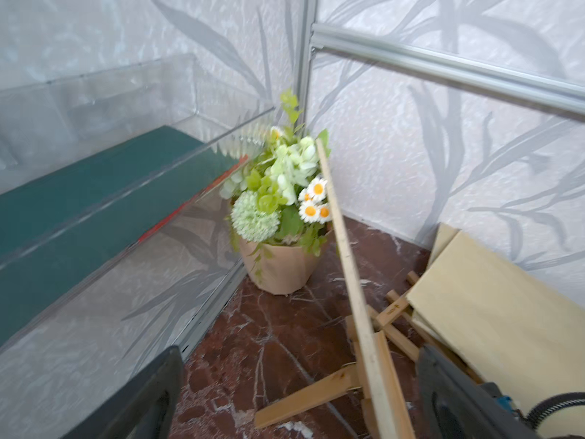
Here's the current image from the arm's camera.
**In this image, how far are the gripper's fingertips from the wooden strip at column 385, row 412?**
about 8.1 cm

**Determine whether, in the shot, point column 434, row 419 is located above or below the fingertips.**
below

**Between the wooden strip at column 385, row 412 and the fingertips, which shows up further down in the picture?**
the wooden strip at column 385, row 412

